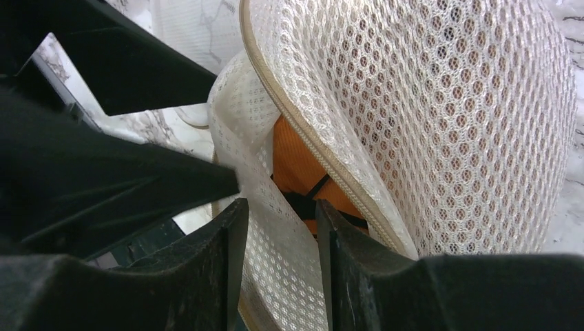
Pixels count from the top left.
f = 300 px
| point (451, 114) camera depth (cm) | 14 |
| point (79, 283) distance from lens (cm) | 4 |
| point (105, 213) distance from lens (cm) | 12 |
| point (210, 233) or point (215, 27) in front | point (210, 233) |
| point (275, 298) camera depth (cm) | 15 |
